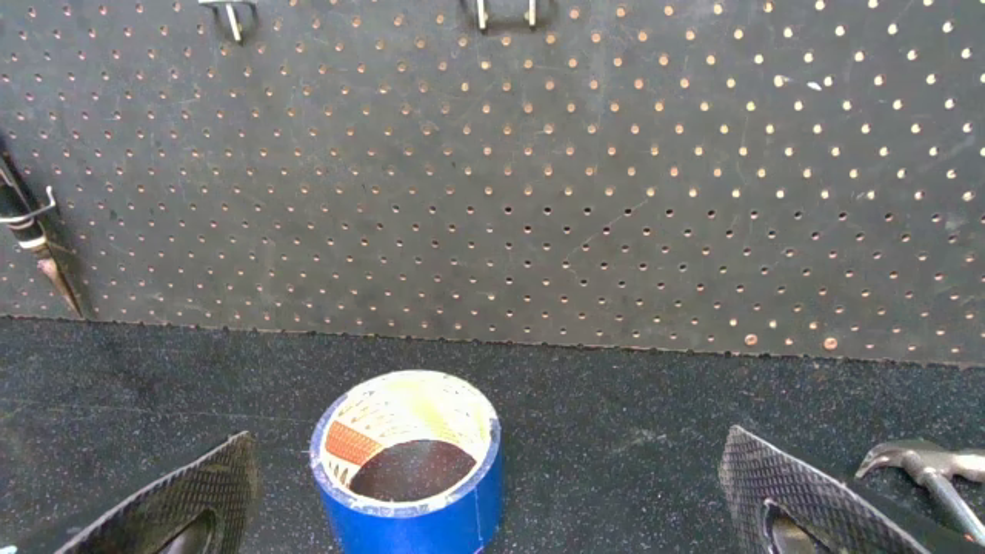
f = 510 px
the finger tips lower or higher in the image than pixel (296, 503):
higher
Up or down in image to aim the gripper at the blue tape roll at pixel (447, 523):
down
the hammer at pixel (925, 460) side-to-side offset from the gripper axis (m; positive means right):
0.221
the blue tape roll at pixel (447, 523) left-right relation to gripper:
left
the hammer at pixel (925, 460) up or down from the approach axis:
down
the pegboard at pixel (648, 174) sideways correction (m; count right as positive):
0.092
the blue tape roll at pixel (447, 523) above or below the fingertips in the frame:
below
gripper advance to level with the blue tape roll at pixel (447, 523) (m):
0.065
